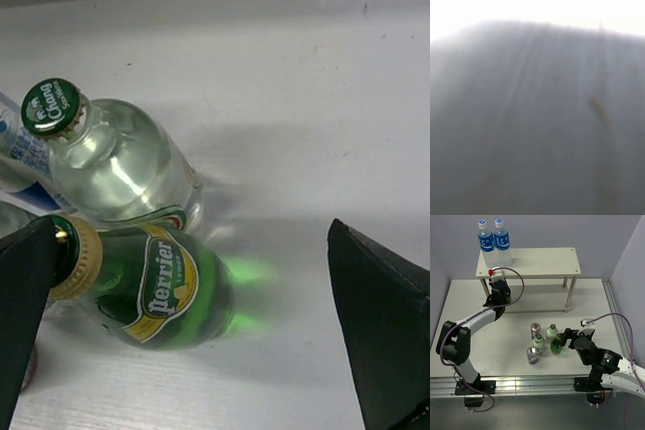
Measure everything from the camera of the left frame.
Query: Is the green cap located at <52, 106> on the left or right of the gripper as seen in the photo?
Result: left
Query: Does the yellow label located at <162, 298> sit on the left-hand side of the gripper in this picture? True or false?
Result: true
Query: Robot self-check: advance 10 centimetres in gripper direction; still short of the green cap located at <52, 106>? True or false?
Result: false
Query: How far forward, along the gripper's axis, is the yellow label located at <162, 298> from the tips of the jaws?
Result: 0.4 inches
